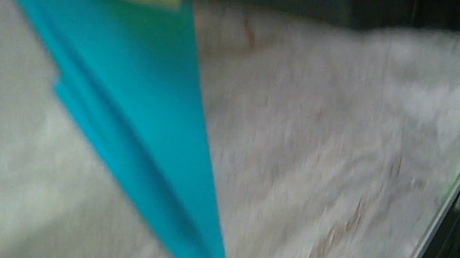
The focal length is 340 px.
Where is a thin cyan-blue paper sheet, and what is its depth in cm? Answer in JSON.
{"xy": [125, 56], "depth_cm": 9.5}
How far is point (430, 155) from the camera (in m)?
0.261
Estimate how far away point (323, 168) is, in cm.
16.9
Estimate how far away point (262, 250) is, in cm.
14.5
